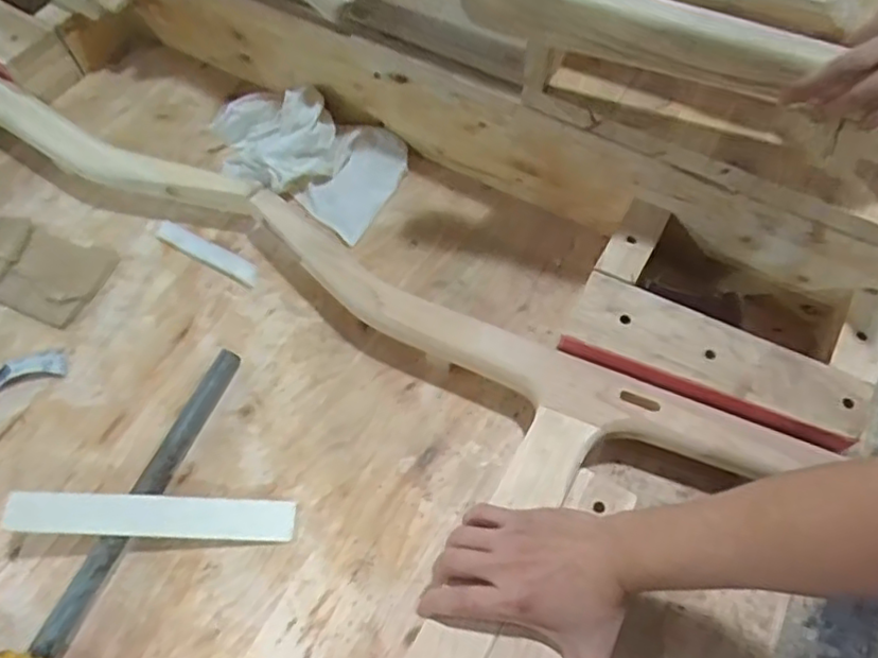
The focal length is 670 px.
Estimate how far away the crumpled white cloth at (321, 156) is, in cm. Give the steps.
Edge pixels: (220, 106), (385, 204)
True size ≈ 21.7 cm
Apparent size = sqrt((385 - 220)^2 + (204 - 106)^2) = 192 px
Distance from the camera = focal length * true size / apparent size = 670 * 21.7 / 192 = 75.7 cm
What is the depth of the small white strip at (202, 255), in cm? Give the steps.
Edge pixels: (158, 226), (257, 279)
True size ≈ 11.9 cm
Apparent size = sqrt((257 - 158)^2 + (279 - 226)^2) = 112 px
Distance from the camera = focal length * true size / apparent size = 670 * 11.9 / 112 = 71.2 cm
